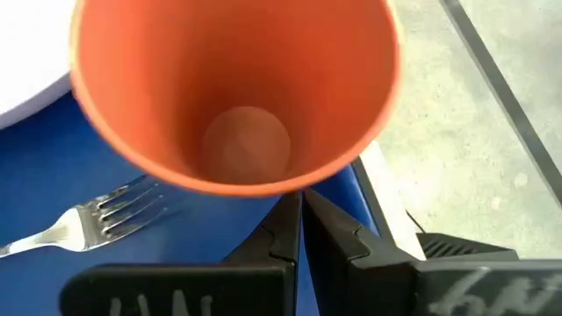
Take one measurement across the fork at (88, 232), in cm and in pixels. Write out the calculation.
True size: about 2.6 cm
Opposite edges: (76, 205), (95, 248)
Size in pixels = sqrt((95 - 76)^2 + (248 - 205)^2) = 47 px
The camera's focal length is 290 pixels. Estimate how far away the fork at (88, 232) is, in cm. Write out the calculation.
Depth = focal length * true size / size in pixels = 290 * 2.6 / 47 = 16.0 cm
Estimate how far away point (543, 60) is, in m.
1.207
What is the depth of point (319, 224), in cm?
8.1
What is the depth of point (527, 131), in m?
1.086
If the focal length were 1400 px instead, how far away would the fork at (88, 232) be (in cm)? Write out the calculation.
Depth = focal length * true size / size in pixels = 1400 * 2.6 / 47 = 77.4 cm
